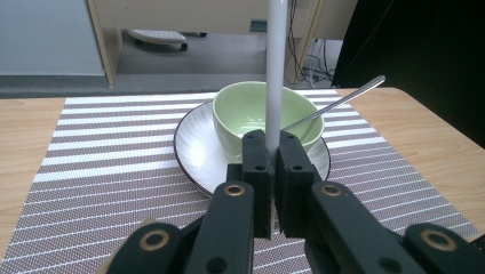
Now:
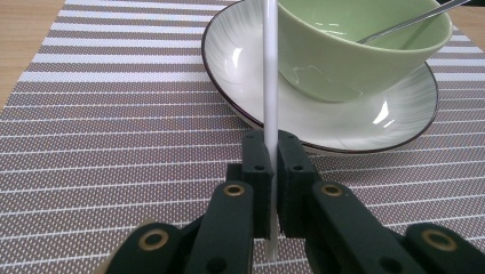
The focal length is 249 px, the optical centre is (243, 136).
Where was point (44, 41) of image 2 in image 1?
[49, 147]
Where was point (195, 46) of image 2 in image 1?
[165, 140]
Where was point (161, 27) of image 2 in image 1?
[139, 127]
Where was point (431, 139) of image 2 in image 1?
hidden
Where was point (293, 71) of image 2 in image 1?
[232, 159]
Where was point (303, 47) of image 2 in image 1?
[235, 148]
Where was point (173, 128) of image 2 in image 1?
[152, 205]
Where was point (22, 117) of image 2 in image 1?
[39, 209]
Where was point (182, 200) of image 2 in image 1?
hidden
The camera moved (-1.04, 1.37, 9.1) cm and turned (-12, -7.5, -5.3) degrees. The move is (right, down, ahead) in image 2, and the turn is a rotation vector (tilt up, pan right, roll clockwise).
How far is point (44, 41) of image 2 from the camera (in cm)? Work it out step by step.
Match in image 1: (49, 147)
Lens distortion: small
Without the rotation = (49, 147) rotated by (12, 7.5, 5.3) degrees = (96, 80)
Disparity in x = 96 - 44 = 52 px
Pixels from centre = 96 - 243 = -147 px
Depth = (focal length · move right - pixels from centre · move ahead) / disparity = (249 · (-1.04) - (-147) · 9.1) / 52 = (-258.96 - (-1337.7)) / 52 = 1078.74 / 52 = 20.7 cm
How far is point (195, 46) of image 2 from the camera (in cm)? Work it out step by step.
Match in image 1: (165, 140)
Lens distortion: small
Without the rotation = (165, 140) rotated by (12, 7.5, 5.3) degrees = (201, 82)
Disparity in y = 82 - 46 = 36 px
Pixels from centre = 82 - 136 = -54 px
Depth = (focal length · move down - pixels from centre · move ahead) / disparity = (249 · 1.37 - (-54) · 9.1) / 36 = (341.13 - (-491.4)) / 36 = 832.53 / 36 = 23.1 cm
